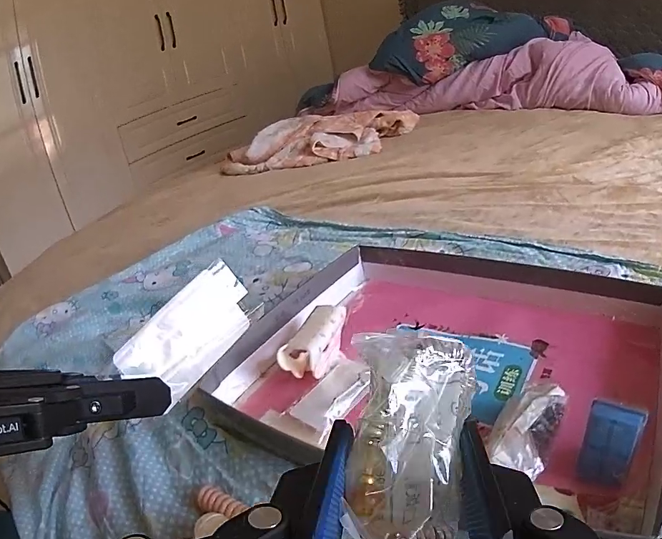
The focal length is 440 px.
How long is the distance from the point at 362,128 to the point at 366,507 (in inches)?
43.86

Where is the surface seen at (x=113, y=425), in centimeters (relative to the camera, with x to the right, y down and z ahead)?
(-19.5, 12.6, 33.1)

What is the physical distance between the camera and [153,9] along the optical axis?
6.268 ft

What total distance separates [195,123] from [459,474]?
2.49 m

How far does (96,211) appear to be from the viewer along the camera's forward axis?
78.20 inches

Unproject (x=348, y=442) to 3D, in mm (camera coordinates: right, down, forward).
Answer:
(4, 44, 106)

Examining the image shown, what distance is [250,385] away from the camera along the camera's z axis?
33.8 cm

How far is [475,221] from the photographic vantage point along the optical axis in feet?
1.75

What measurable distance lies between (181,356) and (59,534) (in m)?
0.20

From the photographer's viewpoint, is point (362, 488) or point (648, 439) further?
point (648, 439)

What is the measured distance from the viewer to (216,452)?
282 millimetres

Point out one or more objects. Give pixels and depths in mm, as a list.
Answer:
- crinkled bag [416,421]: 98 mm
- bed [552,177]: 637 mm

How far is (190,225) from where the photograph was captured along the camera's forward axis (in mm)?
816

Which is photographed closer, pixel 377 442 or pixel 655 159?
pixel 377 442

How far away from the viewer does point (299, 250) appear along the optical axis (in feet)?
1.84

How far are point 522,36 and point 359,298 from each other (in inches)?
54.08

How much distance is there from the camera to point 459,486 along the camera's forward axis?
9.1 centimetres

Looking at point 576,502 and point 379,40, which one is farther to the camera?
point 379,40
